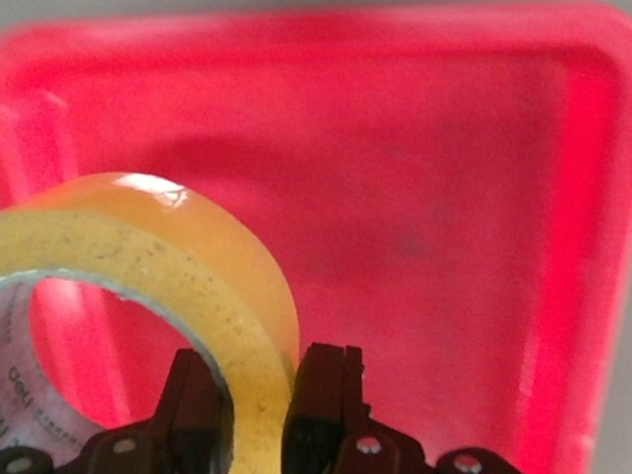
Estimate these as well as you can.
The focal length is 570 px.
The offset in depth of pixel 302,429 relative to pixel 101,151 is -5 inches.
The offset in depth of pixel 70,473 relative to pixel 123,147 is -5 inches.
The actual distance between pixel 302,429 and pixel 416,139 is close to 6 inches.
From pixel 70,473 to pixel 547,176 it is 9 inches.
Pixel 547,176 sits 10 inches from the camera.
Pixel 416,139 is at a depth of 10 inches.
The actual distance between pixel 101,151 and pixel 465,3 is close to 7 inches.
